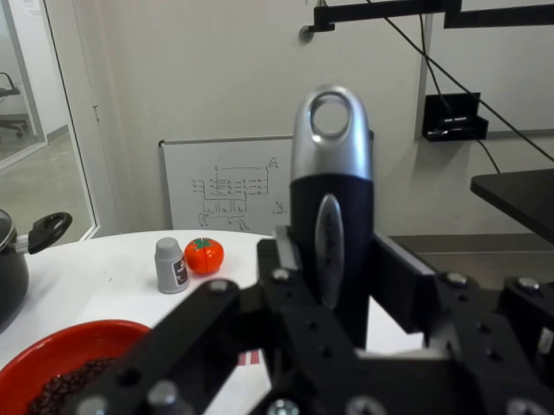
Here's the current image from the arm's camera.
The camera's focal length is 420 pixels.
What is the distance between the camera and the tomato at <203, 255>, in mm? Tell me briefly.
The tomato at <203, 255> has a depth from the camera of 605 mm.
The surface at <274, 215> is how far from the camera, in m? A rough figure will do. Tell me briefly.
The camera sees the surface at <274, 215> at a depth of 2.14 m.
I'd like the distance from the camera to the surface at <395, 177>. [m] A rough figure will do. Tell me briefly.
The camera is separated from the surface at <395, 177> by 2.08 m.
